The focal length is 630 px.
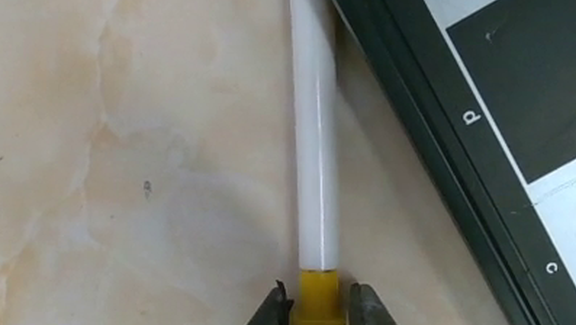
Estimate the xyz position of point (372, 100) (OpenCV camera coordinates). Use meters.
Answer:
(0.020, -0.014, 0.147)

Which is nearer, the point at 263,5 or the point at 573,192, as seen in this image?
the point at 573,192

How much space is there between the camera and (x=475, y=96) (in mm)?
125

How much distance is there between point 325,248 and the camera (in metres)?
0.14

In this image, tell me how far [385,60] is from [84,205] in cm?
8.0

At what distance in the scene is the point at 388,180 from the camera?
5.81 inches

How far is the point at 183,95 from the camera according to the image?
15.1 centimetres

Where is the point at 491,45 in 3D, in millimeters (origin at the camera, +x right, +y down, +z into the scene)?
(40, -23, 124)

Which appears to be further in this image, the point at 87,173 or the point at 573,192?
the point at 87,173

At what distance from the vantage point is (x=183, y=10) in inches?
5.93

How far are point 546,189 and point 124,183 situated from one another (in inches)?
3.79

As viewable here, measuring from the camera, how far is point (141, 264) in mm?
154

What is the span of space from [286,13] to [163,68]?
0.03m

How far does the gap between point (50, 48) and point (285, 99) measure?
0.06 metres

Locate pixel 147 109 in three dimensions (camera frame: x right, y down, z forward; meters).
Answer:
(-0.033, -0.012, 0.152)

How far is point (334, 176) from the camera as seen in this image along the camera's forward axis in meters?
0.14

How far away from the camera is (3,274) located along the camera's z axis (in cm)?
15.7

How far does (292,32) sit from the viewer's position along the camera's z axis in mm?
145

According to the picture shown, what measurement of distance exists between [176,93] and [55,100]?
2.9 centimetres

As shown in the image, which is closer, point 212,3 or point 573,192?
point 573,192

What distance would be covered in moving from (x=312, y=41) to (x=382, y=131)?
2.6cm
